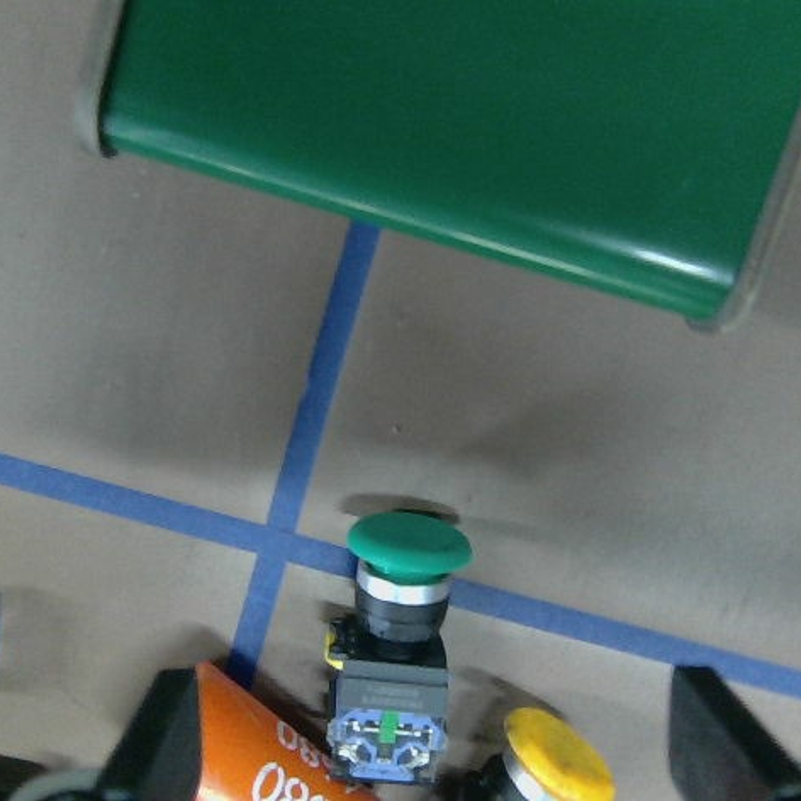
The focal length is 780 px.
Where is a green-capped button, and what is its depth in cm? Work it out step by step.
Location: (409, 547)
Edge pixels: (350, 547), (469, 547)
Size in pixels = 469 − 350 = 119 px
Actual size ≈ 3.6 cm
Distance = focal length × actual size / size in pixels = 780 × 3.6 / 119 = 23.6 cm
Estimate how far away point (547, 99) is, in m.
0.17
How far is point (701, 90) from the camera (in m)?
0.17
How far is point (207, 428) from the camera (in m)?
0.25
